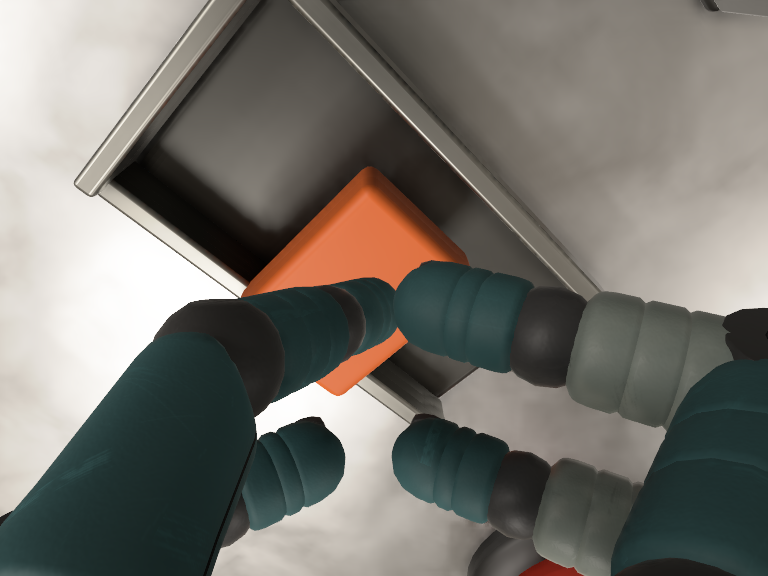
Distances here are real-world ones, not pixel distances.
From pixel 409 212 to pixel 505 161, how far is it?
6.5cm

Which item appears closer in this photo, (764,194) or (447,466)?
(447,466)

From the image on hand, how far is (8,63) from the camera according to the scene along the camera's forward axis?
204 mm

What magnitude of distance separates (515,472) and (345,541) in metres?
0.287

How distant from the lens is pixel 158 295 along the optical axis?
0.256 meters

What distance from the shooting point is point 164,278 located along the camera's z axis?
0.251m

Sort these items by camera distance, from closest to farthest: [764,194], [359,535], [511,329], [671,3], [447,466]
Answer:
[511,329] → [447,466] → [671,3] → [764,194] → [359,535]

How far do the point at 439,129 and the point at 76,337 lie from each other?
0.203 meters

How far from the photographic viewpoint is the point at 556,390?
29.2 cm

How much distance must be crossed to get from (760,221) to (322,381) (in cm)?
20.7

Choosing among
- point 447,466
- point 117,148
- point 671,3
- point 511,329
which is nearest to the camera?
point 511,329

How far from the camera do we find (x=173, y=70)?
0.540 ft

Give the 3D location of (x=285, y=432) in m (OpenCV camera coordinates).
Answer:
(-0.020, 0.029, 0.110)

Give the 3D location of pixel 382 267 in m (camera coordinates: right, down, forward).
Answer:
(-0.001, -0.007, 0.188)

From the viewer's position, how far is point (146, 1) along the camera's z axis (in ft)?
0.639

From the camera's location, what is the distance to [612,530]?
0.298ft

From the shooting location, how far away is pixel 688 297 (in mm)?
264

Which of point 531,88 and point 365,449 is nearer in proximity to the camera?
point 531,88

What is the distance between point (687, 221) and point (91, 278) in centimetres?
27.2

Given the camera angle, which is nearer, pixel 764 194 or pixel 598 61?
pixel 598 61

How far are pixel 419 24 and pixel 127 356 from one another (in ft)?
0.677

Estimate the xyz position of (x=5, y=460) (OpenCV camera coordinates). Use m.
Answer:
(-0.213, 0.097, 0.307)

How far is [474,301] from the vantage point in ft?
0.279
